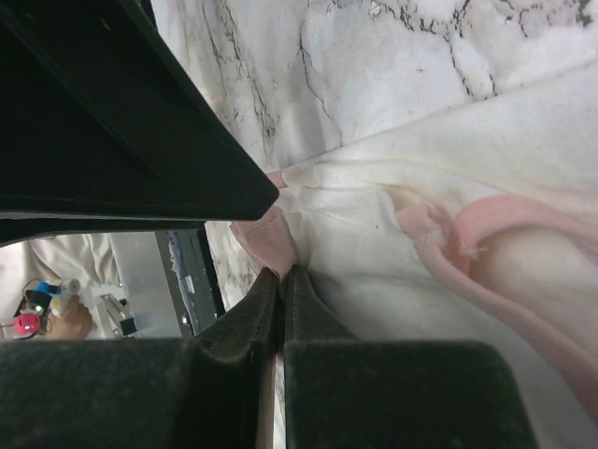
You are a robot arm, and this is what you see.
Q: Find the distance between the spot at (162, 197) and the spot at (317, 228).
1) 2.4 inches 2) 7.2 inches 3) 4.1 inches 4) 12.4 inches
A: 1) 2.4 inches
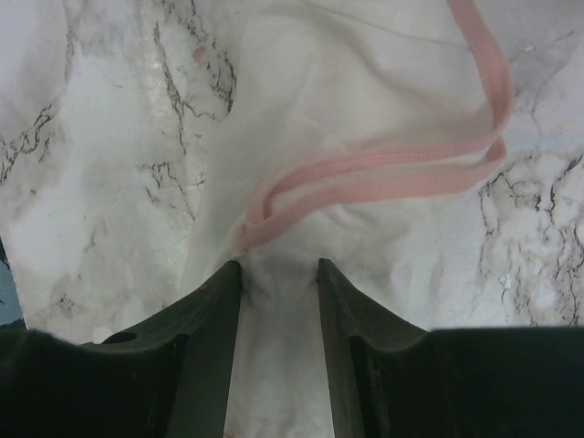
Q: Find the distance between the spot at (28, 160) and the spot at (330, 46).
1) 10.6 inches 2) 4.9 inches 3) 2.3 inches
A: 2) 4.9 inches
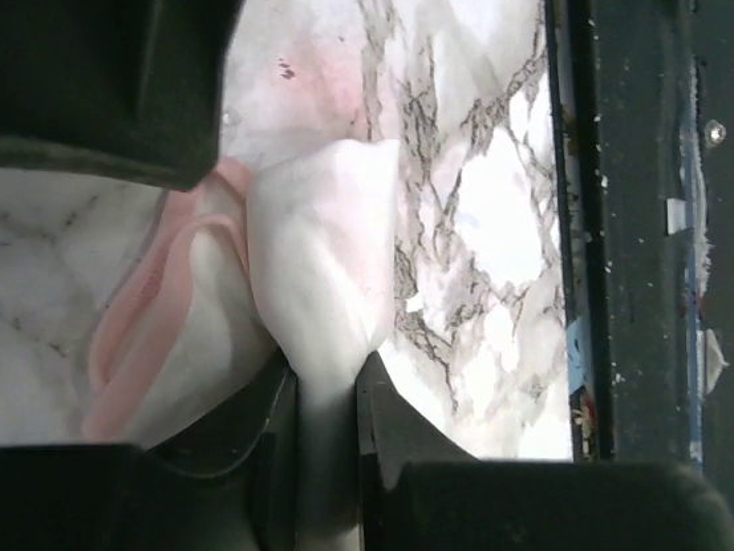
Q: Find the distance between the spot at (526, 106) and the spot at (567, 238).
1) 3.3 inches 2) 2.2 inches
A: 2) 2.2 inches
